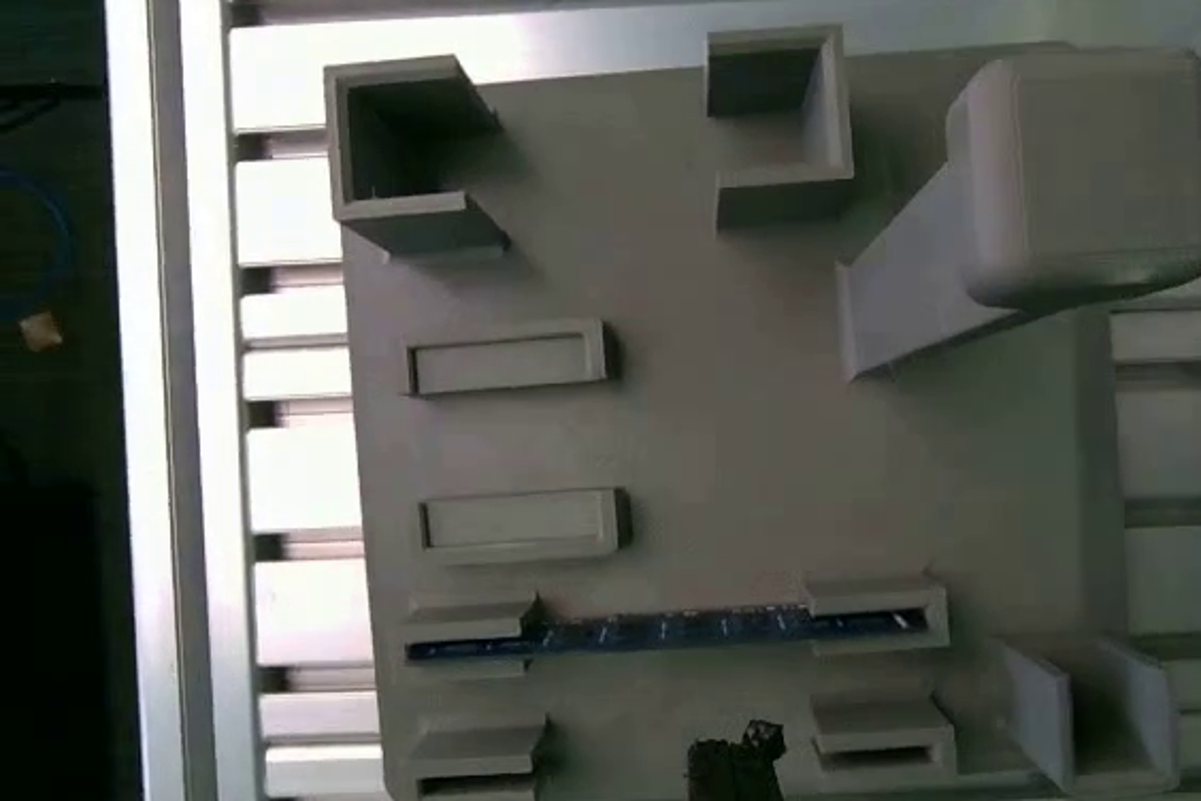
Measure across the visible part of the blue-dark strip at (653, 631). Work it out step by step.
Actual size ≈ 13.5 cm
Endpoints: (409, 646), (923, 616)
Size in the image = √((923 - 409)² + (646 - 616)²) = 515 px
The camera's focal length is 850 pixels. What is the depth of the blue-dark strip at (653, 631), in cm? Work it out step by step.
Depth = focal length × actual size / size in the image = 850 × 13.5 / 515 = 22.3 cm
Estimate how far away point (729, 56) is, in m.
0.20
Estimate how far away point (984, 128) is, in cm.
10.3
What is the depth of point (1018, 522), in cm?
23.9
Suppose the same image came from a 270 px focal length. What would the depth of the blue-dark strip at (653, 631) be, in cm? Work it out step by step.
Depth = focal length × actual size / size in the image = 270 × 13.5 / 515 = 7.1 cm
